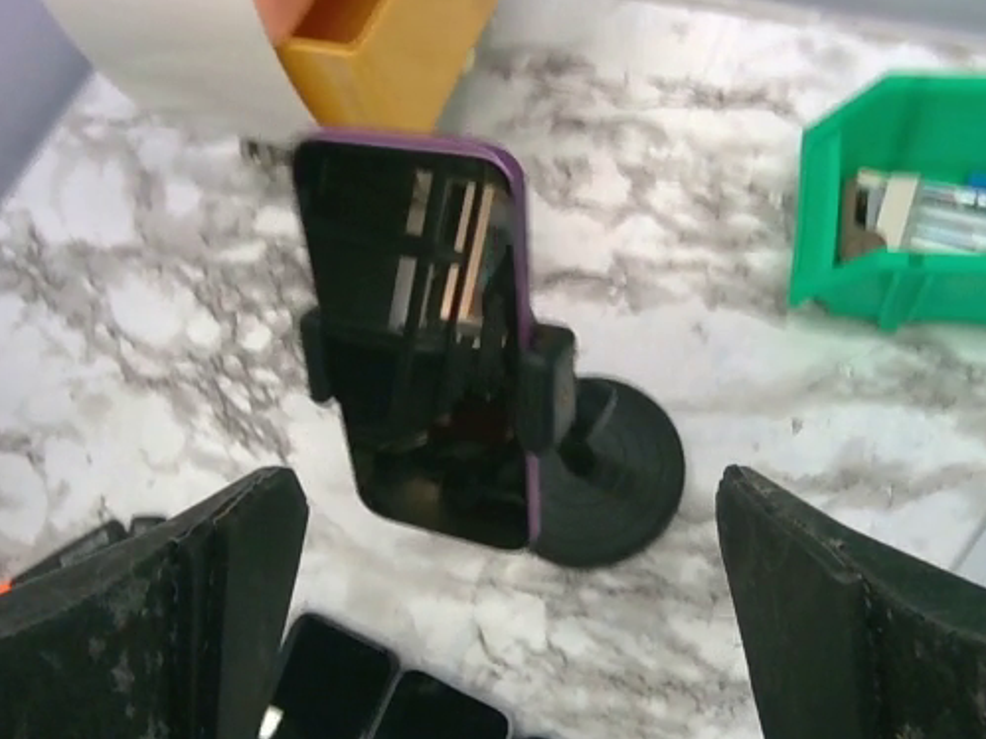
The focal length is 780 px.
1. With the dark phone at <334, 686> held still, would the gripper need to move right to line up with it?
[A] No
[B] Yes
[A]
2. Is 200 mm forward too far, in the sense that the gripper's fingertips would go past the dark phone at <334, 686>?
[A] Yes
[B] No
[A]
